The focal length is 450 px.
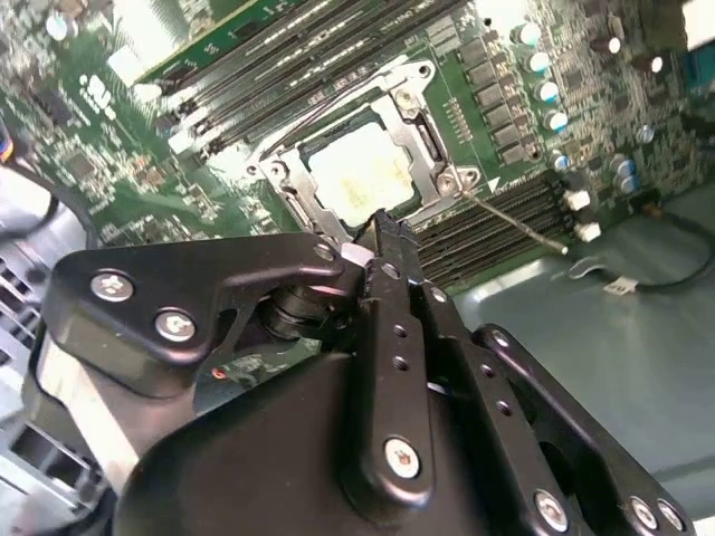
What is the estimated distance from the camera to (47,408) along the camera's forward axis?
7.5 cm

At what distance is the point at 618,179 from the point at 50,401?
9.55 inches

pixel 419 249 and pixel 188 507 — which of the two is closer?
pixel 188 507

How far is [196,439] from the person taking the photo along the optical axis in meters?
0.058

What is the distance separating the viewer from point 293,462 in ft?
0.201

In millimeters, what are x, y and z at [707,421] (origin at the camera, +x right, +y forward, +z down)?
(117, 146, 52)

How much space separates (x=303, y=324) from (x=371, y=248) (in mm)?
44

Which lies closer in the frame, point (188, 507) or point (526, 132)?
point (188, 507)

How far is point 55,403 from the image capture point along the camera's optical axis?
7.4 centimetres

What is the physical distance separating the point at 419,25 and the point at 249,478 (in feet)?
0.615

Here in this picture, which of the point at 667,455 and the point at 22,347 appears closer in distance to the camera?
the point at 667,455

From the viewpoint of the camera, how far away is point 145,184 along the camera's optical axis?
22.4 centimetres

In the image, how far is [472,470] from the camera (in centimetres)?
7.5

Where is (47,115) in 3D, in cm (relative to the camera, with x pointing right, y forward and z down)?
(-14.5, 20.6, -7.1)

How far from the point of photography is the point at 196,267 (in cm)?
8.4

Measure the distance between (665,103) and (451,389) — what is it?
195 mm

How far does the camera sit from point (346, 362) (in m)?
0.085

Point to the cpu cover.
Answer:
(430, 139)
